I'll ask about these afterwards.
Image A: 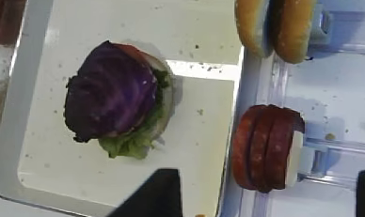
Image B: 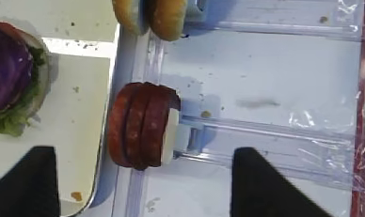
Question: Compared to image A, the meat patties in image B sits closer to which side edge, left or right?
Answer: left

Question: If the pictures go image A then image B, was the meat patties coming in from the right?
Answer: yes

